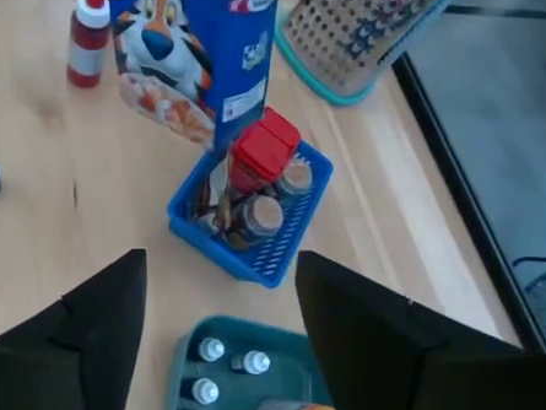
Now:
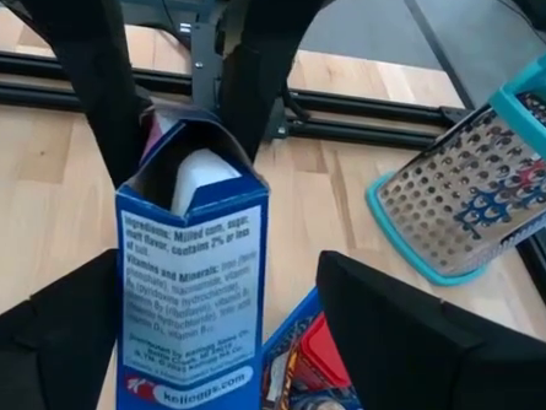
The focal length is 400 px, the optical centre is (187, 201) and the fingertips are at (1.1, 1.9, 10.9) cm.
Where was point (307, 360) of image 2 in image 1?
[242, 163]
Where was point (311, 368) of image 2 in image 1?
[245, 171]
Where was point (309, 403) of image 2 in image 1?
[246, 204]
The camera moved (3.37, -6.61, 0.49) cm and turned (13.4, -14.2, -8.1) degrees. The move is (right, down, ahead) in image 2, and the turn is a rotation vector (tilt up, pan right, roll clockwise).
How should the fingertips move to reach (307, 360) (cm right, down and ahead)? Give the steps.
In image 1: (242, 163)
Lens distortion: small
Corrected for the turn = (242, 163) rotated by (-13.4, 14.2, 8.1) degrees = (348, 274)
Parallax in y = 274 − 360 = -86 px
Pixels from centre = 274 − 201 = 73 px
Depth = (focal length × move down − pixels from centre × move ahead) ÷ parallax = (400 × (-6.61) − 73 × 0.49) ÷ (-86) = (-2644 − 35.77) ÷ (-86) = -2679.77 ÷ (-86) = 31.2 cm
Right of the camera = (x − centre x) × depth ÷ focal length = (307 − 187) × 31.2 ÷ 400 = 9.4 cm
Down from the camera = (y − centre y) × depth ÷ focal length = (360 − 201) × 31.2 ÷ 400 = 12.4 cm
From the fingertips = (right, down, depth) − fingertips = (9.4, 12.4, 31.2) − (1.1, 1.9, 10.9) = (8.3, 10.5, 20.3) cm
Is that point where the fingertips would close? no
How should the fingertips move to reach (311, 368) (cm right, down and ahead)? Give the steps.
In image 1: (245, 171)
Lens distortion: small
Corrected for the turn = (245, 171) rotated by (-13.4, 14.2, 8.1) degrees = (351, 283)
Parallax in y = 283 − 368 = -85 px
Pixels from centre = 283 − 201 = 82 px
Depth = (focal length × move down − pixels from centre × move ahead) ÷ parallax = (400 × (-6.61) − 82 × 0.49) ÷ (-85) = (-2644 − 40.18) ÷ (-85) = -2684.18 ÷ (-85) = 31.6 cm
Right of the camera ≈ 9.8 cm
Down from the camera ≈ 13.3 cm
From the fingertips = (right, down, depth) − fingertips = (9.8, 13.3, 31.6) − (1.1, 1.9, 10.9) = (8.7, 11.4, 20.7) cm
Is that point where the fingertips would close? no
